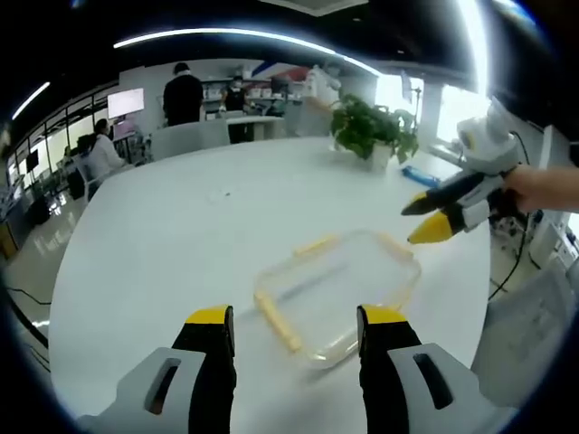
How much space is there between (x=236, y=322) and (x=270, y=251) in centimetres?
13.5

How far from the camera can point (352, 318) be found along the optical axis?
0.21 metres

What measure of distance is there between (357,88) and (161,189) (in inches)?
209.62

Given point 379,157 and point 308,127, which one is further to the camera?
point 308,127

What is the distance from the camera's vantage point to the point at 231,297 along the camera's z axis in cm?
22.9

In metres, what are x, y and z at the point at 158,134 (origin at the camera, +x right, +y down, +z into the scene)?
(-0.678, -0.415, 0.710)

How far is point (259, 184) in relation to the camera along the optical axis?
1.765ft

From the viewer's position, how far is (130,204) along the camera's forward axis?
16.74 inches

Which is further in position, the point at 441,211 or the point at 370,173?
the point at 370,173

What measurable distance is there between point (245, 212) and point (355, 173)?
17.56 inches

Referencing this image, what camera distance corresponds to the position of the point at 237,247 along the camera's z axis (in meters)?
0.32

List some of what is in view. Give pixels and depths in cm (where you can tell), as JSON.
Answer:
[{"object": "clear plastic food container", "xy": [342, 287]}, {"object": "potted plant", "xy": [373, 134], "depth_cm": 59.9}, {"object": "white table", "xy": [181, 244], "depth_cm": 30.9}]

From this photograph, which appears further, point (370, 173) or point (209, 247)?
point (370, 173)

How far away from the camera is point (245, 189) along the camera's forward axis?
51.1 centimetres

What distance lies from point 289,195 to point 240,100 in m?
4.08

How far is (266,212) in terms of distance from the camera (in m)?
0.41

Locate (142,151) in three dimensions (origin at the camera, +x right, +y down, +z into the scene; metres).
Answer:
(-2.627, -1.141, 2.380)

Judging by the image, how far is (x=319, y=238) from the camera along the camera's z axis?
347 millimetres
